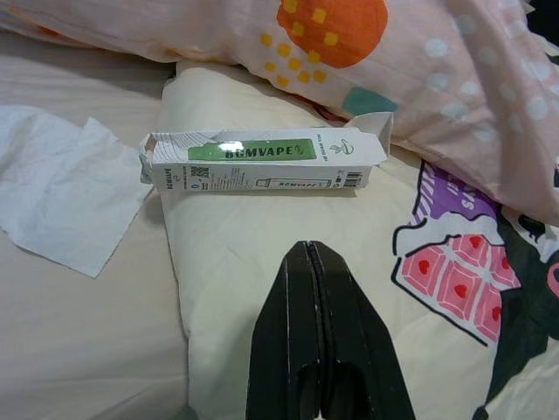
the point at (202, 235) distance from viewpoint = 8.3 in.
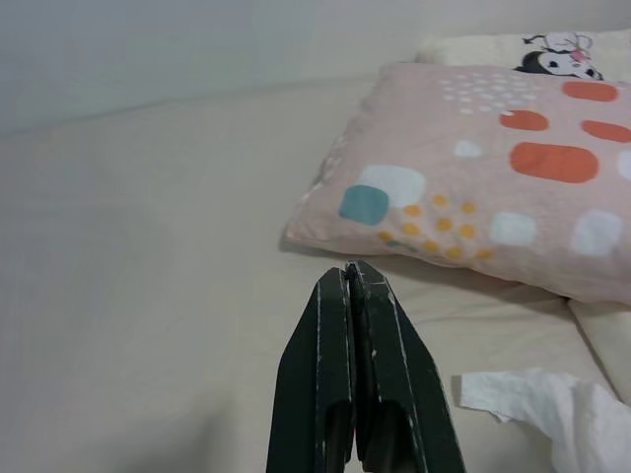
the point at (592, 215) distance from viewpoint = 14.3 in.
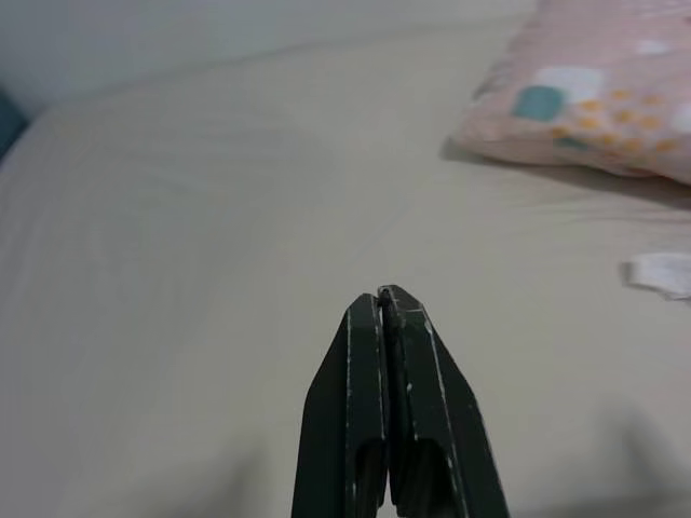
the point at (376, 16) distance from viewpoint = 33.6 in.
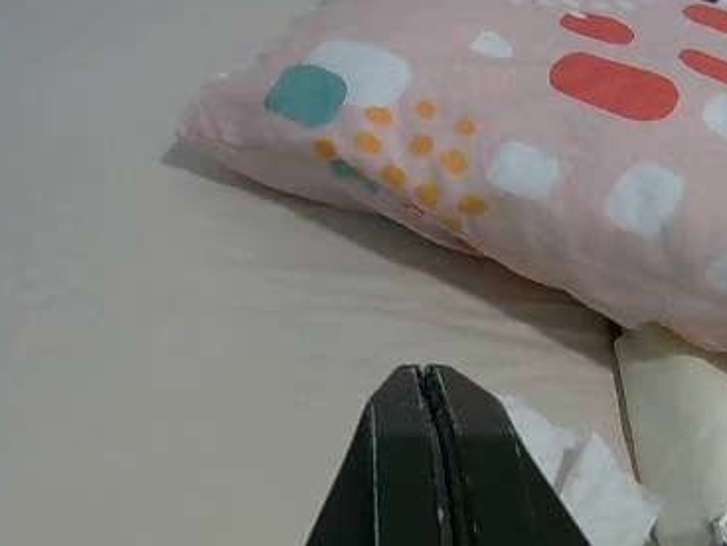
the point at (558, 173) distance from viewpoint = 18.5 in.
